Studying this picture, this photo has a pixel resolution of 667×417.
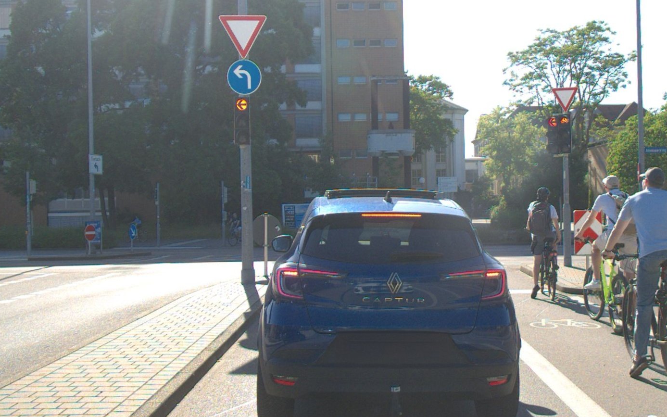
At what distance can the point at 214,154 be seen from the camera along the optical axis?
170 feet

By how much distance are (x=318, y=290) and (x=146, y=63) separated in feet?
164

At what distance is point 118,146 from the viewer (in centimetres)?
4923

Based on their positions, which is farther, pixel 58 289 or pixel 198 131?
pixel 198 131

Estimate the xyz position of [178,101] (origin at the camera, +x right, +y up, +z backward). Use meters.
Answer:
(-9.98, 6.58, -50.86)

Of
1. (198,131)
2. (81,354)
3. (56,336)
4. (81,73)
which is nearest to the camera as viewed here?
(81,354)

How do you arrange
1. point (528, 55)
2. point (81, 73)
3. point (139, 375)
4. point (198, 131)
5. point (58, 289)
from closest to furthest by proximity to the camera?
point (139, 375), point (58, 289), point (81, 73), point (198, 131), point (528, 55)

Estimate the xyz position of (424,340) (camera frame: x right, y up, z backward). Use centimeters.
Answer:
(59, -80, -495)

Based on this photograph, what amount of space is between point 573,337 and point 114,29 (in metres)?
49.4

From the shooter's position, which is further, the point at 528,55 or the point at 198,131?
the point at 528,55

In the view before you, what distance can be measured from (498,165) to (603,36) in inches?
679

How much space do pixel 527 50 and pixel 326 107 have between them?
2227 centimetres

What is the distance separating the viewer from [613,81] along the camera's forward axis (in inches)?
2663

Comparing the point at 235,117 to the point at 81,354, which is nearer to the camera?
the point at 81,354

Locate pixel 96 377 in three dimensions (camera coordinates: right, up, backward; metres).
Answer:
(-1.91, -1.30, -6.45)

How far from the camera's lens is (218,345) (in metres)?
7.87

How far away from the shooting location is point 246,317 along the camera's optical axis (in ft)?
31.5

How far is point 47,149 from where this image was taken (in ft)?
176

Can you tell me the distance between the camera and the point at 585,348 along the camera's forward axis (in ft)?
26.7

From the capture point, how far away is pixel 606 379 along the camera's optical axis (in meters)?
6.73

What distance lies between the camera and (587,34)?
66716 millimetres

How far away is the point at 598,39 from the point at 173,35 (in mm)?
35520

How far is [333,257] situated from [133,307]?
7.49 m
